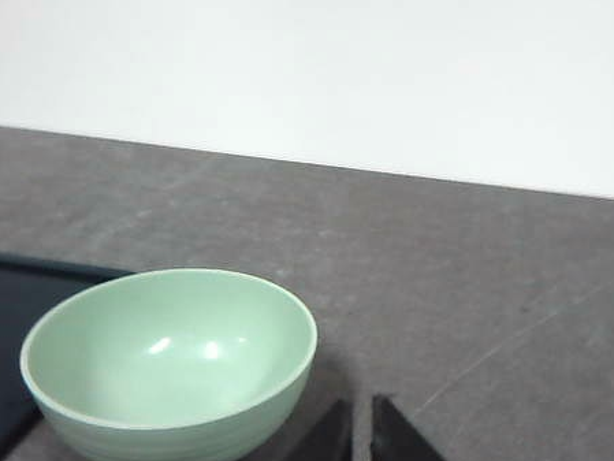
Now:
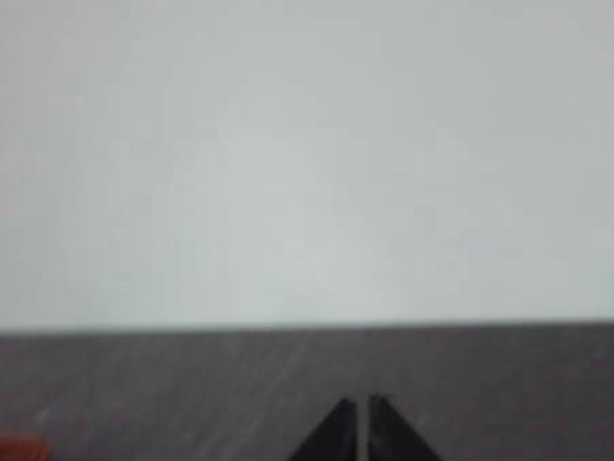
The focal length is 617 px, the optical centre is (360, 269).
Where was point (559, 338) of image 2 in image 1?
[471, 192]
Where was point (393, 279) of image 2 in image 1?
[313, 110]
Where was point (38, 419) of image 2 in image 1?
out of view
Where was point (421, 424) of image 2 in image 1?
[322, 235]
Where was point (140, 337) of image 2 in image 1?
[19, 133]
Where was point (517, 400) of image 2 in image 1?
[422, 229]
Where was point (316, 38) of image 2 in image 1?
out of view
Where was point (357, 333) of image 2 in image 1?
[266, 162]
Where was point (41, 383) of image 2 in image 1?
out of view
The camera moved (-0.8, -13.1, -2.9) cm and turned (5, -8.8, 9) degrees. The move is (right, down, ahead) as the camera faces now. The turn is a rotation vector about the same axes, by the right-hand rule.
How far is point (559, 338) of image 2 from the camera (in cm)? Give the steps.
Match in image 1: (471, 192)
Lens distortion: small
Corrected for the turn = (471, 192) rotated by (-5, 8.8, -9) degrees = (561, 220)
Parallax in y = 220 - 338 = -118 px
Pixels from centre = 220 - 269 = -49 px
Depth = (focal length * move down - pixels from centre * move ahead) / parallax = (617 * (-13.1) - (-49) * (-2.9)) / (-118) = (-8082.7 - 142.1) / (-118) = -8224.8 / (-118) = 69.7 cm
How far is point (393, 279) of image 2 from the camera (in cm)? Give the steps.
Match in image 1: (313, 110)
Lens distortion: small
Corrected for the turn = (313, 110) rotated by (-5, 8.8, -9) degrees = (388, 168)
Parallax in y = 168 - 279 = -111 px
Pixels from centre = 168 - 269 = -101 px
Depth = (focal length * move down - pixels from centre * move ahead) / parallax = (617 * (-13.1) - (-101) * (-2.9)) / (-111) = (-8082.7 - 292.9) / (-111) = -8375.6 / (-111) = 75.5 cm
